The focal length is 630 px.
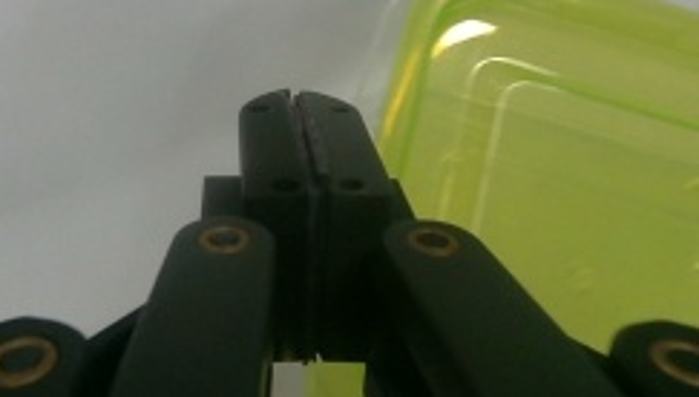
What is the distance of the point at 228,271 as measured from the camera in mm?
68

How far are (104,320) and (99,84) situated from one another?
0.209ft

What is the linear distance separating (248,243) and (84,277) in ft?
0.33

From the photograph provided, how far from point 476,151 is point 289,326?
0.264 ft

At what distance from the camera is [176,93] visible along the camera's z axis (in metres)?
0.17

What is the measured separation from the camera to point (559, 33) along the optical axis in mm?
157

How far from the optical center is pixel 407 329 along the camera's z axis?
7.0 cm

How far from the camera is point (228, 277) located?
0.07 metres

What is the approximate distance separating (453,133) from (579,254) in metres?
0.04

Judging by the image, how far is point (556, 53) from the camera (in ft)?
0.51

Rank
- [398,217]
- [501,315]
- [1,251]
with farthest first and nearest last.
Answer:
1. [1,251]
2. [398,217]
3. [501,315]

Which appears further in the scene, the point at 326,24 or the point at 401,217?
the point at 326,24

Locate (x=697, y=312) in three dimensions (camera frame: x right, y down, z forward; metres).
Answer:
(0.092, 0.030, 0.186)

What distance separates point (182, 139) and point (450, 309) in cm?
11.8

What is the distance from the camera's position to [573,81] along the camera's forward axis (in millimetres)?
159

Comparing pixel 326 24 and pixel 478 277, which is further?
pixel 326 24

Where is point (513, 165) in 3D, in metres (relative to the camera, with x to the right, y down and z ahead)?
(0.037, -0.008, 0.154)

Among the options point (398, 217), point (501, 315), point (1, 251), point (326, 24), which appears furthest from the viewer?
point (326, 24)

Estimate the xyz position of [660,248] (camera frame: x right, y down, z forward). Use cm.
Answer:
(7.8, 1.3, 17.5)

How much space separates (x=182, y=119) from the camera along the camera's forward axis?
0.548ft

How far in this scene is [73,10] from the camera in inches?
6.44

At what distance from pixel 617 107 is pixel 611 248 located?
0.04 metres

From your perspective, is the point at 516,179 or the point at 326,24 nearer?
the point at 516,179
